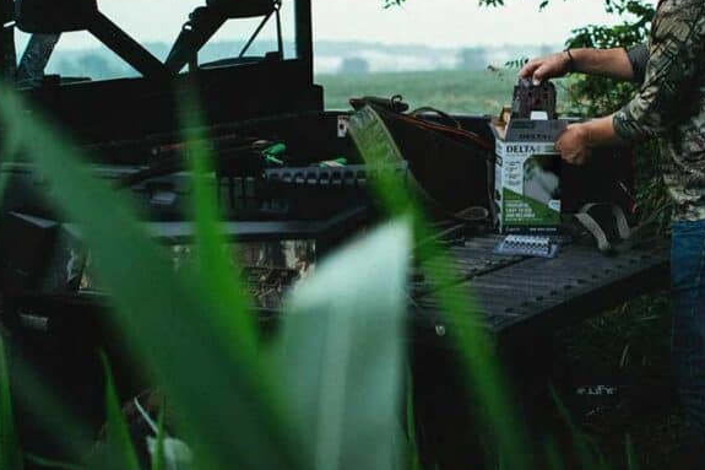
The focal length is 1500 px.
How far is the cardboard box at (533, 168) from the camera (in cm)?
477.7
